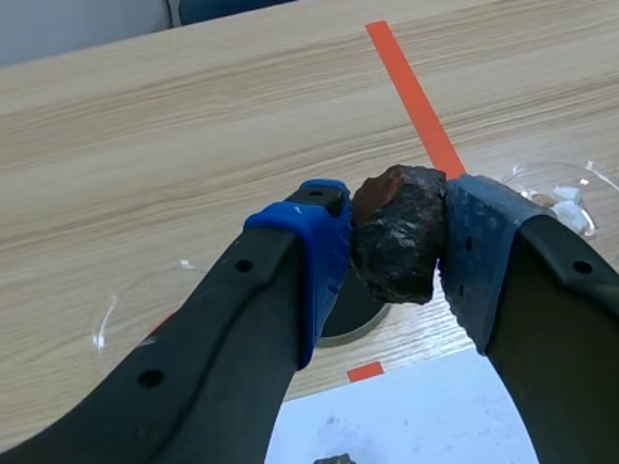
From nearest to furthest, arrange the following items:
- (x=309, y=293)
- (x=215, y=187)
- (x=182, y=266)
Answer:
(x=309, y=293) < (x=182, y=266) < (x=215, y=187)

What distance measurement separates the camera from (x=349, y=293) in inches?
14.28

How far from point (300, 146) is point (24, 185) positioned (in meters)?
0.215

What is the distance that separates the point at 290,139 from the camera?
45.6cm

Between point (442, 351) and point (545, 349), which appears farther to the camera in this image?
point (442, 351)

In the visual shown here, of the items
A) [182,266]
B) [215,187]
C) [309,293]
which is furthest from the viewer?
[215,187]

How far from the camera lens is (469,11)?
527mm

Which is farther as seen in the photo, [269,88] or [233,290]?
[269,88]

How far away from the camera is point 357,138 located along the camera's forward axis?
44.9cm

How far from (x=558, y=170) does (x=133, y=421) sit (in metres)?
0.393

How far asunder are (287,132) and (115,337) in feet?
0.650

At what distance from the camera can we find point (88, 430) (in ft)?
0.234

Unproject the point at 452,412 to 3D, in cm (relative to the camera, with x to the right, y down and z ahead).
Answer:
(7.8, 9.8, 31.7)

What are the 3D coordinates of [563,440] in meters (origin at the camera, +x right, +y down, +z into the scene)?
(0.043, 0.036, 0.098)

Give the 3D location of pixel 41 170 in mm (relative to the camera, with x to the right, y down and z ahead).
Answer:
(-210, -48, 469)

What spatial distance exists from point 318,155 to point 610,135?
21.8 centimetres

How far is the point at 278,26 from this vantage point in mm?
549

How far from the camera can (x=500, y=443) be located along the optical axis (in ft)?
0.999

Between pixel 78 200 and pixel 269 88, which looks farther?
pixel 269 88

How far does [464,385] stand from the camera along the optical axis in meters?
0.324

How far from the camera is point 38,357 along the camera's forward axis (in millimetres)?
371

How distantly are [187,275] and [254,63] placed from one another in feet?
0.723

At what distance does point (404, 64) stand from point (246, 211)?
194 millimetres
